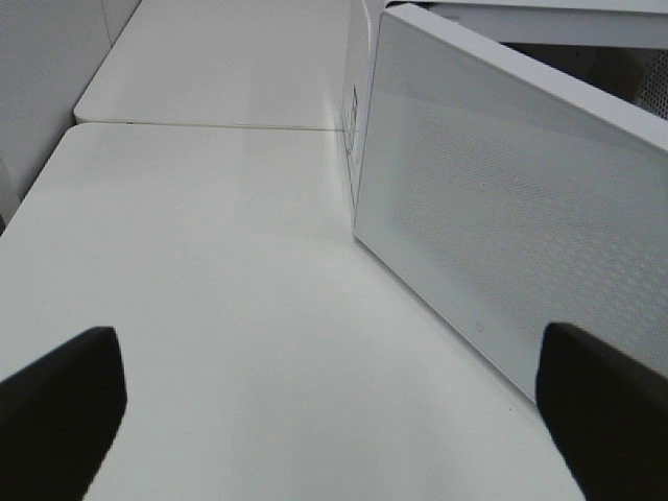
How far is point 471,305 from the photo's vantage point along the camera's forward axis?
1.436 feet

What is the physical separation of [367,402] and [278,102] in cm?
50.6

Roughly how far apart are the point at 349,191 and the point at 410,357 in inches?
9.55

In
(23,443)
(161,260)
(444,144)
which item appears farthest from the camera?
(161,260)

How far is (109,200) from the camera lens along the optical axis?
1.914 feet

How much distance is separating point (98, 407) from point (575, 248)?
309mm

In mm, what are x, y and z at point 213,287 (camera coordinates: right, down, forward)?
(-113, 57, 493)

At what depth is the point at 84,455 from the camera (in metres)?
0.102

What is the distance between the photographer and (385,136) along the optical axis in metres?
0.458

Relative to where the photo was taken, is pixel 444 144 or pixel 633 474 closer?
pixel 633 474

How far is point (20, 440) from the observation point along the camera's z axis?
8.3 cm

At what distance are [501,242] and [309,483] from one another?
0.723 ft

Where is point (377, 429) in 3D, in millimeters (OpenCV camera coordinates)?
(34, 153, 394)

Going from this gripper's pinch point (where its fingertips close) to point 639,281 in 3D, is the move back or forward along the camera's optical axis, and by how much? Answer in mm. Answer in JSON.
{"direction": "forward", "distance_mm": 188}

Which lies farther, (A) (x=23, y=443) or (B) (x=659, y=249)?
(B) (x=659, y=249)

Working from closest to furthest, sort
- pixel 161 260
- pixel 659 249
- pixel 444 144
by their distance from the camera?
1. pixel 659 249
2. pixel 444 144
3. pixel 161 260

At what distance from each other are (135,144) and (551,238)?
0.529 metres

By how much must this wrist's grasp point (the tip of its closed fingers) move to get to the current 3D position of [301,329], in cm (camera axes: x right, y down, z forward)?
(-2.8, 5.9, 34.1)

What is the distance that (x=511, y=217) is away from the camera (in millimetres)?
370

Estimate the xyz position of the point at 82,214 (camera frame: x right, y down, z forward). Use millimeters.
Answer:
(-270, -14, 564)

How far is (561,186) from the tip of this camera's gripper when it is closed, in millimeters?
261

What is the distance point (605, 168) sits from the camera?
0.302m

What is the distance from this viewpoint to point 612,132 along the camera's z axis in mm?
293

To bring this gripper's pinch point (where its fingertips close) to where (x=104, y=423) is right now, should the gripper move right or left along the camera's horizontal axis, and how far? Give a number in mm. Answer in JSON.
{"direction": "left", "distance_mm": 48}

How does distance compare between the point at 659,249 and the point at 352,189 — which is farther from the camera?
the point at 352,189

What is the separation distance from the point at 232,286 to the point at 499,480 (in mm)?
278

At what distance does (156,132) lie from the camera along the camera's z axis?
69.8 cm
